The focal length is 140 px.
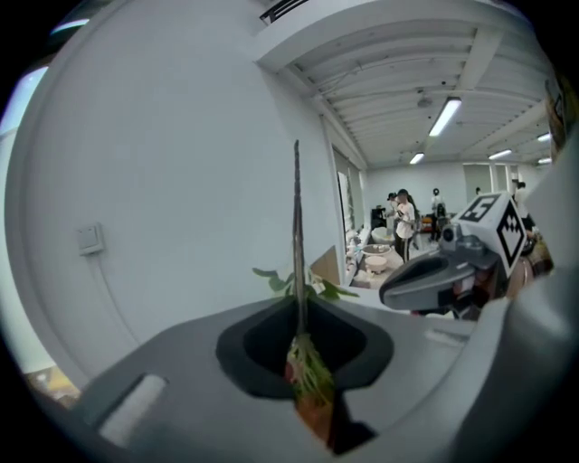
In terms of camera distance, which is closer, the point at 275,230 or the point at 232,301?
the point at 232,301

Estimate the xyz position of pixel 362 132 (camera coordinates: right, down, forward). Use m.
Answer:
(1.446, -2.057, 2.341)

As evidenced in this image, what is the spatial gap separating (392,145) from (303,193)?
142.20 inches

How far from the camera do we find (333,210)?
1652 millimetres

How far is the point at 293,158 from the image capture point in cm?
100.3

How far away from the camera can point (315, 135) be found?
53.97 inches

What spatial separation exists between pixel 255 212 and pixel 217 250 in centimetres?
27.7

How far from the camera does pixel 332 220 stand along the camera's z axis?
5.242 ft

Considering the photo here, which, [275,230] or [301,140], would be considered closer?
[275,230]

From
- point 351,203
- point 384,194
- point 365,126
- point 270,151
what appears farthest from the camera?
point 384,194

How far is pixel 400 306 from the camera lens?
10.1cm

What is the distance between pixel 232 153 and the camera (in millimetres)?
593

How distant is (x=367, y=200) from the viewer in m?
4.813

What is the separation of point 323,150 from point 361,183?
3.823 m

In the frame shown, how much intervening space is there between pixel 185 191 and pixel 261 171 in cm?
42.9

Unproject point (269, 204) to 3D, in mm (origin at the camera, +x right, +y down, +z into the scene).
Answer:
(-146, -148, 793)

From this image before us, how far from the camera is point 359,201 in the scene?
168.71 inches

